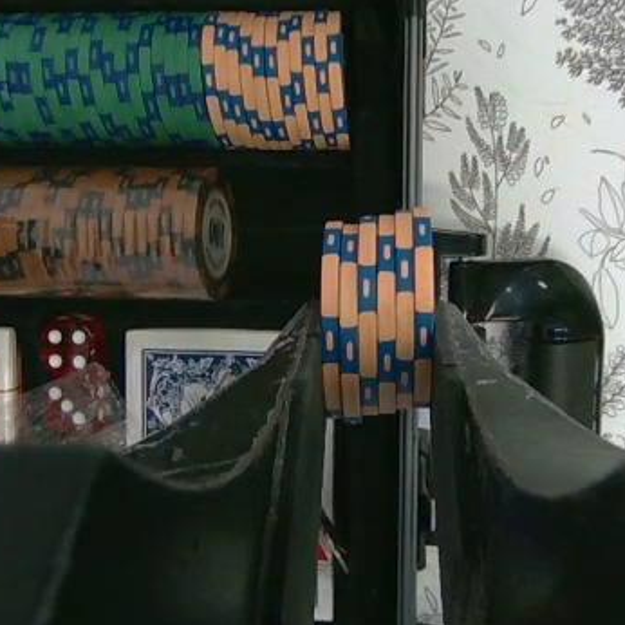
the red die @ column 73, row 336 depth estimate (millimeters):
217
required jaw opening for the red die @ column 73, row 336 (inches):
0.8
